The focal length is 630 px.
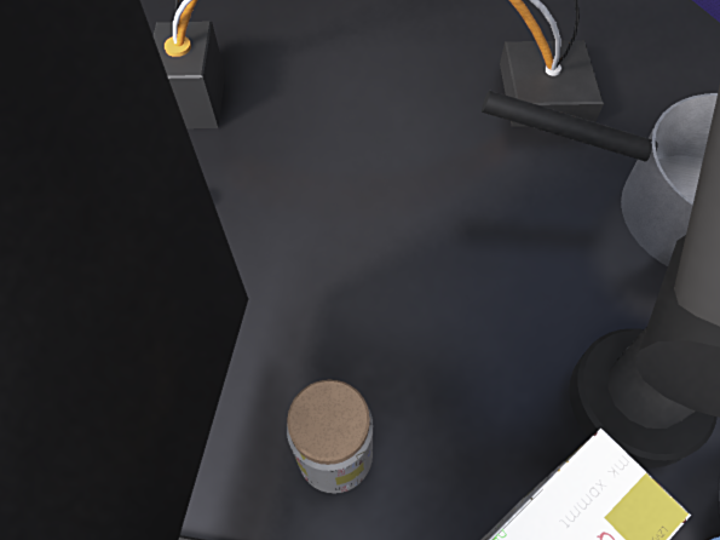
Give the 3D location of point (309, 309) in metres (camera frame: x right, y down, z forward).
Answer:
(-0.051, 0.039, 0.625)

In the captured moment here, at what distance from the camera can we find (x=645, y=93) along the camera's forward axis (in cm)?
76.6

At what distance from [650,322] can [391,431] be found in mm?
245

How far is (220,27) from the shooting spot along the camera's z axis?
83.9cm

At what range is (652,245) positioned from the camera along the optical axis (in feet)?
2.098

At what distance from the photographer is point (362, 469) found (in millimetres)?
502

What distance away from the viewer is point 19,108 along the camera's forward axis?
0.218 metres

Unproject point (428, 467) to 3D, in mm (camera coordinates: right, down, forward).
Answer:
(60, 172, 547)

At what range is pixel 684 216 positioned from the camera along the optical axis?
1.909 ft

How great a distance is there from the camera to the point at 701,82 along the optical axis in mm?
774

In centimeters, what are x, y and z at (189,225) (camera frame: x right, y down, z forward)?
(-10.6, -2.7, 38.8)

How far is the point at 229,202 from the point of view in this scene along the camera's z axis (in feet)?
2.272

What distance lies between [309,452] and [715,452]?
365mm

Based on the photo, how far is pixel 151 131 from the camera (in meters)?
0.319
